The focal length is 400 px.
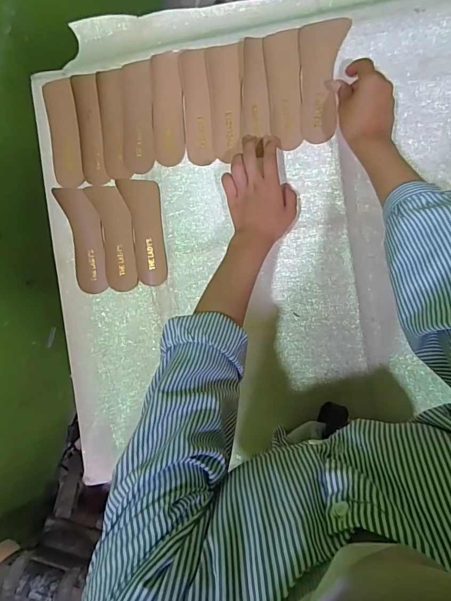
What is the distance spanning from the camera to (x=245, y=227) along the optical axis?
0.502 m

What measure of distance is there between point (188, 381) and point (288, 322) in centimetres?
23.6

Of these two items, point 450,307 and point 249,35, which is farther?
point 249,35

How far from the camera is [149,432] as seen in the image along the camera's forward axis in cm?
33.0

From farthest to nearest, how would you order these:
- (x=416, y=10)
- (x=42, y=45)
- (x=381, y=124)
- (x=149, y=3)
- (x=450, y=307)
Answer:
(x=149, y=3) > (x=42, y=45) > (x=416, y=10) > (x=381, y=124) > (x=450, y=307)

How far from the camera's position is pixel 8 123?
771 millimetres

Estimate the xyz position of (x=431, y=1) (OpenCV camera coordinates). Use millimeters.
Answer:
(256, -373, 501)

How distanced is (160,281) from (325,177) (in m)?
0.270

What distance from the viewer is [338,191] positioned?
1.765 ft

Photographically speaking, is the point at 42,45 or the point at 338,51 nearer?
the point at 338,51

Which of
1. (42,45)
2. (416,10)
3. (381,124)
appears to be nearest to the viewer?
(381,124)

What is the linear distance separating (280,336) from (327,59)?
374 mm

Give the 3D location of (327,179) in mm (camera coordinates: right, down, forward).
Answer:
(137, -162, 539)

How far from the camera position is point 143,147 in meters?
0.574

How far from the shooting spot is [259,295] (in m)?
0.569

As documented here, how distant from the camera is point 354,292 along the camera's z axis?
1.791 ft

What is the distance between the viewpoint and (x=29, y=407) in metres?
1.105

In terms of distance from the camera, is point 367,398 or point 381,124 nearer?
point 381,124

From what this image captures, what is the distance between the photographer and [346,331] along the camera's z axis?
550mm

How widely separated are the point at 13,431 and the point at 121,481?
93.3 centimetres

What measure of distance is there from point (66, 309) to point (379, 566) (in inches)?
21.21

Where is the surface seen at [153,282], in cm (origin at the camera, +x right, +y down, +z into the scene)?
(-10.4, -2.6, 58.4)

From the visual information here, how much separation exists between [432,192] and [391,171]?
0.068 metres
